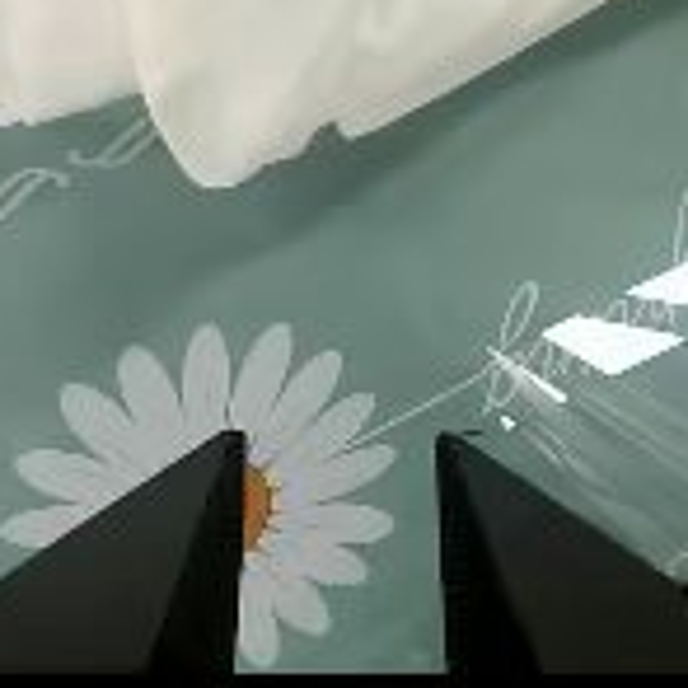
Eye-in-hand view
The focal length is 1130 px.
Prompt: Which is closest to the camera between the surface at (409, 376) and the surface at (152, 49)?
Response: the surface at (152, 49)

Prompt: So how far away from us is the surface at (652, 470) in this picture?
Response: about 400 millimeters

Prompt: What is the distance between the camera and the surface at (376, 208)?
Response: about 326 millimeters

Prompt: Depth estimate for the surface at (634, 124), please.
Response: about 351 millimeters

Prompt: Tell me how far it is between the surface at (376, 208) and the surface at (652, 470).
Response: about 150 millimeters

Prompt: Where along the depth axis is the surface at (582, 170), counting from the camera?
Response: about 349 millimeters

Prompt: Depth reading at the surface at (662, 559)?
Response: about 416 millimeters

